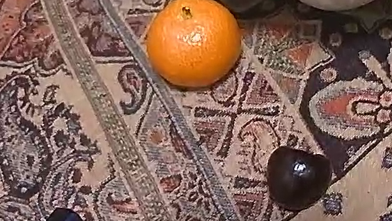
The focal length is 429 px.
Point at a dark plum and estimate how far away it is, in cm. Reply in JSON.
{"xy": [298, 175], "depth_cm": 17.4}
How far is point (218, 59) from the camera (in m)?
0.204
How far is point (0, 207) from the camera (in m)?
0.189
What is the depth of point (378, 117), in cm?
20.8
